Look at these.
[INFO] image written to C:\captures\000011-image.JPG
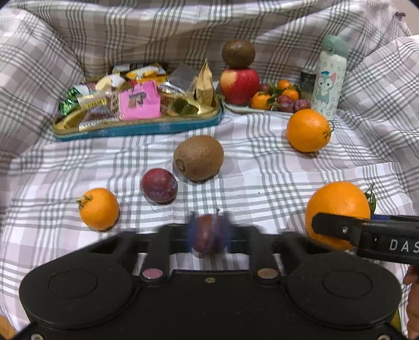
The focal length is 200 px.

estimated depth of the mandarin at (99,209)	16.6 centimetres
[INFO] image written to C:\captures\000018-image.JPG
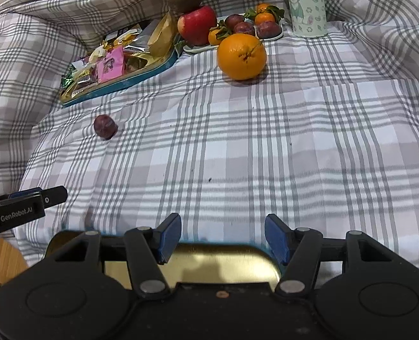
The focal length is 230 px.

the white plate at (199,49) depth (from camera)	38.7 centimetres
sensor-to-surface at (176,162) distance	28.2 centimetres
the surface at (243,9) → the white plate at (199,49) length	16.3 centimetres
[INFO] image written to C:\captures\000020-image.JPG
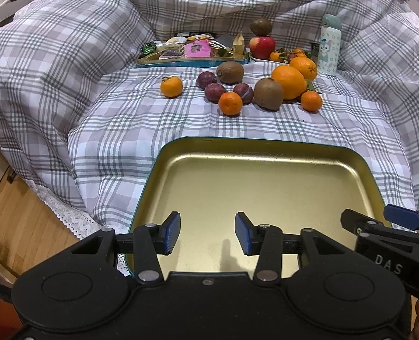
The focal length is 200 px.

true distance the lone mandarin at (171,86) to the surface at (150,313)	37.2 centimetres
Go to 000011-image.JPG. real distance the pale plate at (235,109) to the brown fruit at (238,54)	10.1 centimetres
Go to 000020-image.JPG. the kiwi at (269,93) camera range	31.1 centimetres
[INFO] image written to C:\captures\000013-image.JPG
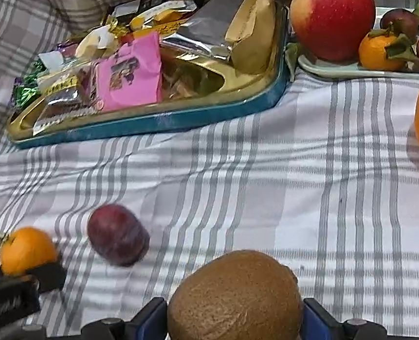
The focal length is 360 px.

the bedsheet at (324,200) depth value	21.2 centimetres
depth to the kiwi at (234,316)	10.6 centimetres
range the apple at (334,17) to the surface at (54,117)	26.0 centimetres
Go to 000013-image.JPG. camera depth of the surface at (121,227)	21.1 centimetres
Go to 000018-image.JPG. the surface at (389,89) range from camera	22.2 centimetres
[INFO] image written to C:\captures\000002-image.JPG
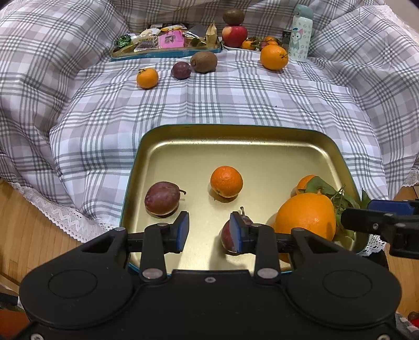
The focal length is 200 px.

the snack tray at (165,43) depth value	42.3 centimetres
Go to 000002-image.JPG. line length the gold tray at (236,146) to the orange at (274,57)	26.8 centimetres
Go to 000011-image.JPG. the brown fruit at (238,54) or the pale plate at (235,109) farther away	the pale plate
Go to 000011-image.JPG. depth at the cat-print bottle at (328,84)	32.3 centimetres
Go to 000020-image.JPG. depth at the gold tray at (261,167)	27.9 centimetres
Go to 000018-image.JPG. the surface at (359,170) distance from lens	20.1 centimetres
